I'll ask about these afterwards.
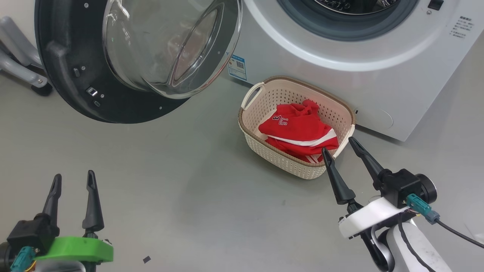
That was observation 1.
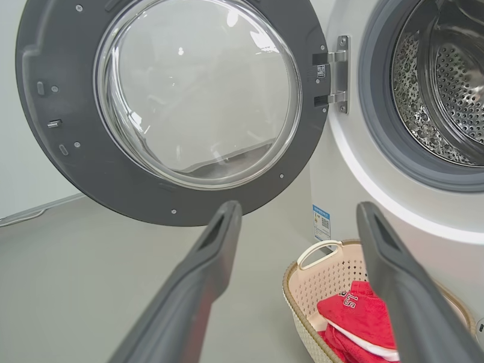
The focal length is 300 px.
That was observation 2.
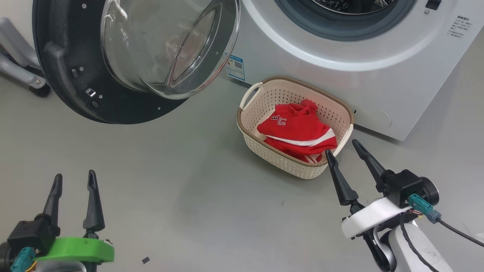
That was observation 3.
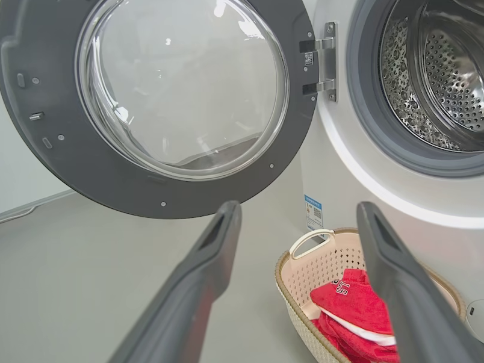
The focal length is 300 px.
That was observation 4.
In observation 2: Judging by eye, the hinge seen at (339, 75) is 555 mm from the camera.
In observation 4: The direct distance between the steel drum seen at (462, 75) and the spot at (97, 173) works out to 744 mm.
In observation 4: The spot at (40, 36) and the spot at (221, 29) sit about 224 mm from each other.
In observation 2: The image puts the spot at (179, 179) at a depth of 453 mm.
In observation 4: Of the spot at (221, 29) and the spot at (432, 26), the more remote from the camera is the spot at (432, 26).
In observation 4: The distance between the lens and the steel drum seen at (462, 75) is 598 mm.
